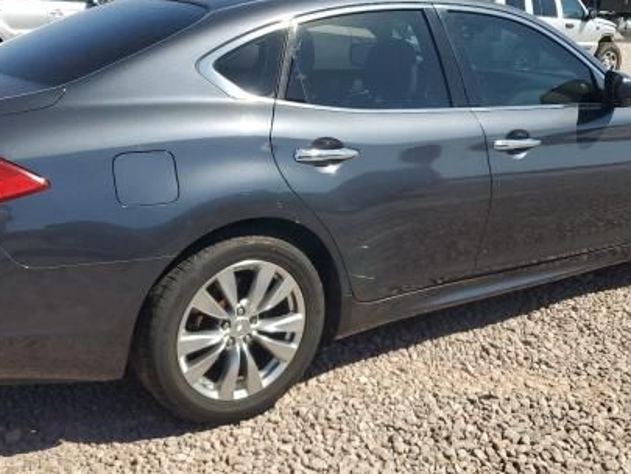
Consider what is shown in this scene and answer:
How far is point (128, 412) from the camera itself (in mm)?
3095

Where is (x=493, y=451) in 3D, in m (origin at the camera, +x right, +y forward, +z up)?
(0.64, 2.97, -0.77)

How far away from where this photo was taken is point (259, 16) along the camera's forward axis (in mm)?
3035

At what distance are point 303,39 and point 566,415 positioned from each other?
71.0 inches

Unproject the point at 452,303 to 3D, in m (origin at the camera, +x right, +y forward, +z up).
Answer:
(0.60, 3.57, -0.29)

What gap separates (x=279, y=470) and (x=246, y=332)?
50 centimetres

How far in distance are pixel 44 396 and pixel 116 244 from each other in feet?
3.11

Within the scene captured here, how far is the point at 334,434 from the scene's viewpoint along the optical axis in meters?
3.03

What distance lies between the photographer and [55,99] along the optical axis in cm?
264

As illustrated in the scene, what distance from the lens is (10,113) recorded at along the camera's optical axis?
8.38 feet

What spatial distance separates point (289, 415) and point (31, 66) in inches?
65.2

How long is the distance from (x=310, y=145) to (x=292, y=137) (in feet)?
0.27

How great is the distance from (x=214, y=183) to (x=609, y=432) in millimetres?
1776

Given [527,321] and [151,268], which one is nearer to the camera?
[151,268]

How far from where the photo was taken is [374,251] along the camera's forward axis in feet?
10.5

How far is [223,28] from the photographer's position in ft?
9.68

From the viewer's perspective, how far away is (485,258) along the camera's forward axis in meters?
3.60

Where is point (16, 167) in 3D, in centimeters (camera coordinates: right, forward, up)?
(-93, 245, 21)

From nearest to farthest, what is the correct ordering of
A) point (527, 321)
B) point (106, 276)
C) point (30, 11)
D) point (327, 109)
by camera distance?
point (106, 276) → point (327, 109) → point (527, 321) → point (30, 11)

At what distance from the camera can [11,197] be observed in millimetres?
2437

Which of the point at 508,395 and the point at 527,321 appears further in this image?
the point at 527,321

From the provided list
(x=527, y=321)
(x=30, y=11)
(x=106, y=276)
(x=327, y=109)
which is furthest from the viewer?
(x=30, y=11)

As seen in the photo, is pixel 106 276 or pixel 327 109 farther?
pixel 327 109
